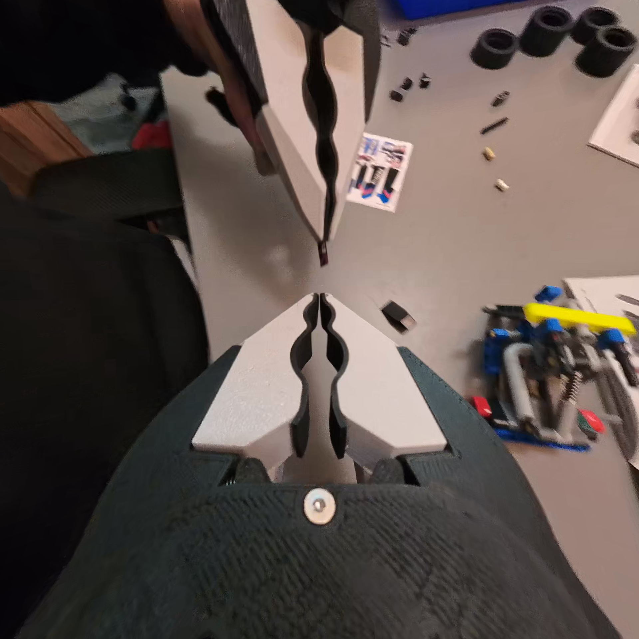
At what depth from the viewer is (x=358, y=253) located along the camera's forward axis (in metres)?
0.230

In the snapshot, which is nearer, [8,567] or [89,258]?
[8,567]

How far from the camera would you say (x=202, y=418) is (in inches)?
2.74

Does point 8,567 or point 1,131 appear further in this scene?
point 1,131

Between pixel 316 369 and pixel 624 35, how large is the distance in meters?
0.469

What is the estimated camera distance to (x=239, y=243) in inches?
9.20

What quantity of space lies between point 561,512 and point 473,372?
0.098 m

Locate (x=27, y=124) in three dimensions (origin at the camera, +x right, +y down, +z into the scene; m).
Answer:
(-0.572, -0.382, 0.525)

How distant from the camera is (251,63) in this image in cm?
11.2

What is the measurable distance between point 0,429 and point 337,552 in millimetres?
161

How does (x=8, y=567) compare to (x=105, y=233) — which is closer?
(x=8, y=567)

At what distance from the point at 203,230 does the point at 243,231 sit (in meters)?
0.035

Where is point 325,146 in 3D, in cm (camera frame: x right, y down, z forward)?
(0.3, -9.0, 14.0)

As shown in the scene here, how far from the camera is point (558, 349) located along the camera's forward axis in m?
0.139

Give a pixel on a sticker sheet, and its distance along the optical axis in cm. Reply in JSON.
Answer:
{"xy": [380, 172], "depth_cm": 25.5}

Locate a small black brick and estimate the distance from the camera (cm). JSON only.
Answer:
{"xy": [397, 316], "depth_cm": 20.6}

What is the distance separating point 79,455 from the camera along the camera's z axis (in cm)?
13.9

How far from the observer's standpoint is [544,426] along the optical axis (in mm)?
159

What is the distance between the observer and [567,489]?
0.177 meters
